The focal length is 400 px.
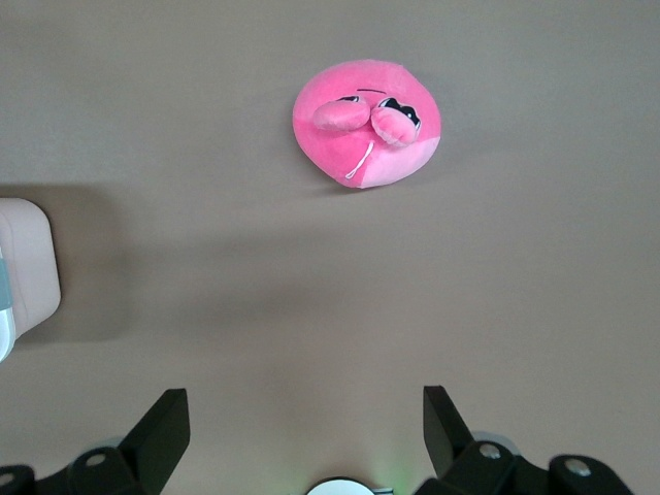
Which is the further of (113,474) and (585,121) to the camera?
(585,121)

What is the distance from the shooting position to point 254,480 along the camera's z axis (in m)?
0.712

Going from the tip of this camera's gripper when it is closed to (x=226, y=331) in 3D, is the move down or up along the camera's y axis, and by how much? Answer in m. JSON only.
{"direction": "down", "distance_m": 0.075}

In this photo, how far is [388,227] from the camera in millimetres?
613

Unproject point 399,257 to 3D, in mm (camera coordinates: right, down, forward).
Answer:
(104, 13, 622)

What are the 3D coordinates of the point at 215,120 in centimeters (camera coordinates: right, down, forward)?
(-17.3, -19.0, 58.5)

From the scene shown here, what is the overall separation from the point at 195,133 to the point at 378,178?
291 mm

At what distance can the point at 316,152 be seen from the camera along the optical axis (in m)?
0.492

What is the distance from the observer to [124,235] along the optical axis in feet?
2.044

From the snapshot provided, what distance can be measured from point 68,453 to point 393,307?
2.085ft

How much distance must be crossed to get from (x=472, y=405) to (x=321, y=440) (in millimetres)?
267

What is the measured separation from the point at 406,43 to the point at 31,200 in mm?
614

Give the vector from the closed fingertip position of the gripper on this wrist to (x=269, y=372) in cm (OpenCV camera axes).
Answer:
(-9.4, 14.7, 50.4)

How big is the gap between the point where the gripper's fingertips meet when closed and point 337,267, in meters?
0.465

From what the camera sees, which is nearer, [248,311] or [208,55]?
[208,55]

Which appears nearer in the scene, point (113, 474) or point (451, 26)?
point (113, 474)

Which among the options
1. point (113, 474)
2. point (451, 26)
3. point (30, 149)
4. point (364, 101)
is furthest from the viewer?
point (30, 149)

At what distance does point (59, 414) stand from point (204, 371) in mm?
277

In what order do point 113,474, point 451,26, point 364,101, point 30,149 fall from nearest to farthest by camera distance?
point 113,474
point 364,101
point 451,26
point 30,149

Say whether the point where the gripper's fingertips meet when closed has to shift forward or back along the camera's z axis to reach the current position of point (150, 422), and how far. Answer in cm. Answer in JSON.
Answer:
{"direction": "back", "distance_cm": 3.7}

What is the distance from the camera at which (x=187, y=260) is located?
2.066ft

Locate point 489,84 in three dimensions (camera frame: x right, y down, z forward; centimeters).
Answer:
(22.5, -23.7, 56.8)

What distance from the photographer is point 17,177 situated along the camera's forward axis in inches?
23.88

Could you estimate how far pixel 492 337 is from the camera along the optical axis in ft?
2.122

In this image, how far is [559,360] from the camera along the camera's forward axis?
65.2 cm

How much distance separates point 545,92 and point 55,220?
76.3 centimetres

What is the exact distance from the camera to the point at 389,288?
2.076 ft
